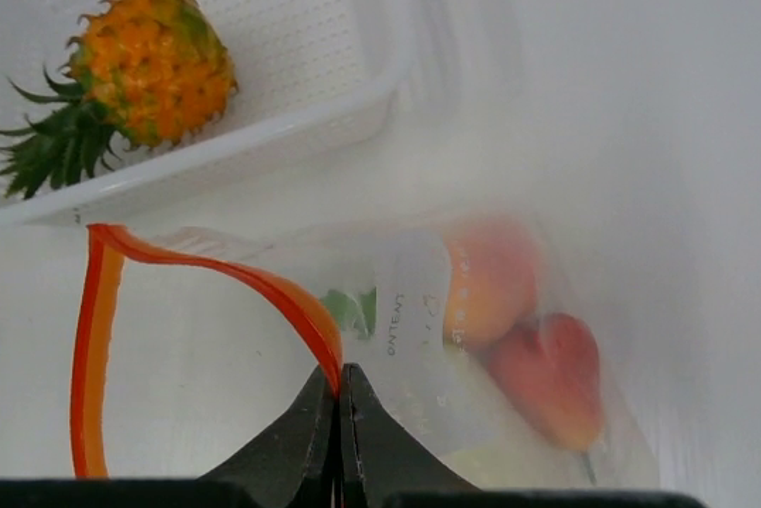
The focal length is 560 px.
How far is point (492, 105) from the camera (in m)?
0.399
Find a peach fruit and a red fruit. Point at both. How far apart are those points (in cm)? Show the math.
Peach fruit: at (487, 283), depth ≈ 36.3 cm
Red fruit: at (550, 372), depth ≈ 34.4 cm
Gap across the image ≈ 6.6 cm
Depth gap = 36.3 − 34.4 = 1.9 cm
Total distance = √(gap across the image² + depth gap²) = √(6.6² + 1.9²) = 6.9 cm
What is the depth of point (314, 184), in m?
0.420
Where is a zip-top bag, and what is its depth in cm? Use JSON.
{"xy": [466, 330], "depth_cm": 35.8}
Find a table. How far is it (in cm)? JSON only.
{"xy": [692, 125], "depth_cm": 36.2}
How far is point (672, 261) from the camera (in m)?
0.346
